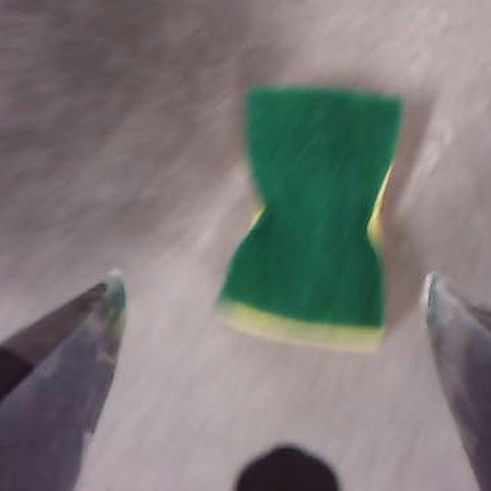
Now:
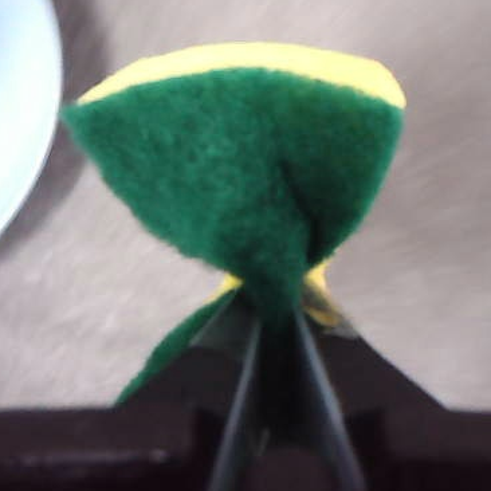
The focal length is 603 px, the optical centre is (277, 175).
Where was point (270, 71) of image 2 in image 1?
moved
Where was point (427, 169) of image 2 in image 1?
out of view
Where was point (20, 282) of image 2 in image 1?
[136, 196]
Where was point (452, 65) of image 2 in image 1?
out of view
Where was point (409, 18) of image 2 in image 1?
out of view
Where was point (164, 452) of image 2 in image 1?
on the gripper
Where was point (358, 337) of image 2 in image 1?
on the gripper
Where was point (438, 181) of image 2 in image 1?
out of view
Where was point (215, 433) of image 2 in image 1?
on the gripper
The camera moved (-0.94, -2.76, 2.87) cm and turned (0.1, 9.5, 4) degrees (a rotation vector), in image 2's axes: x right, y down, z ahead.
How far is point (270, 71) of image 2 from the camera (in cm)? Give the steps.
Same point in image 1: it moved, so can't triangulate
Depth ≈ 11.7 cm
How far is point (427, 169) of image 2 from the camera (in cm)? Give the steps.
Same point in image 1: out of view, so can't triangulate
Depth ≈ 26.1 cm
